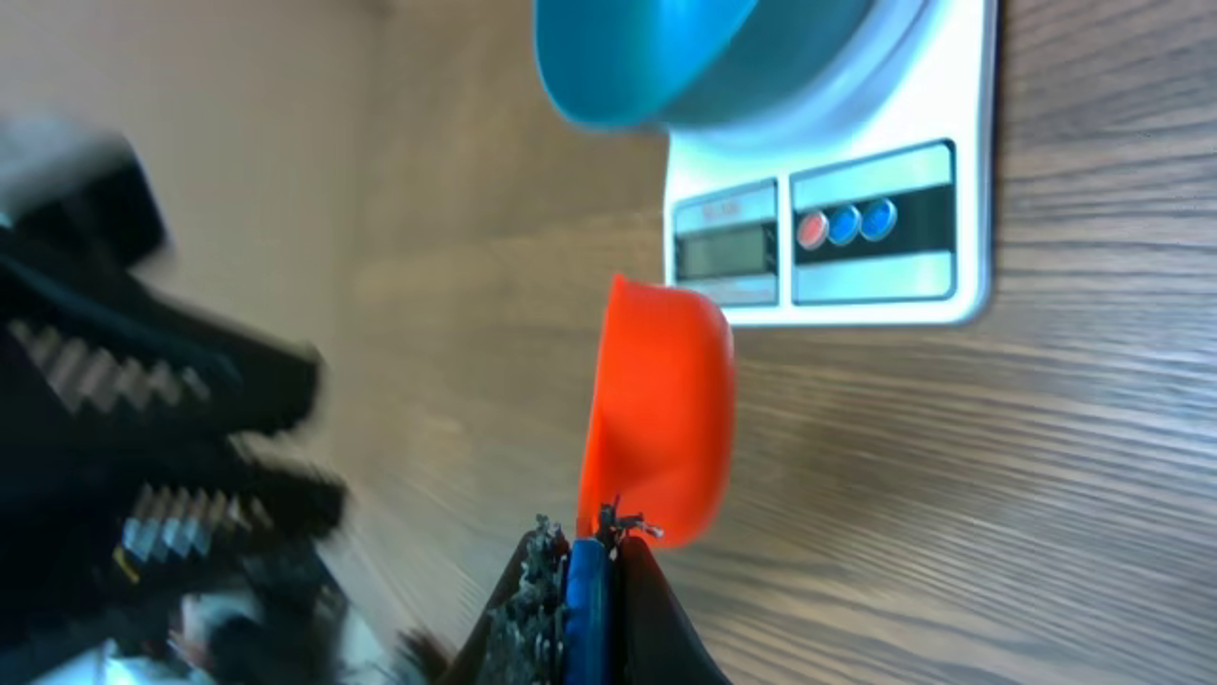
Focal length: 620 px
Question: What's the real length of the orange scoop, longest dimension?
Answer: The physical length of the orange scoop comes to roughly 1.9in.

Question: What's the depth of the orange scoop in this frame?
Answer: From the lens, the orange scoop is about 4.7in away.

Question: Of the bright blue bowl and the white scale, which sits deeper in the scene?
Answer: Of the pair the bright blue bowl and the white scale, the one farther out is the bright blue bowl.

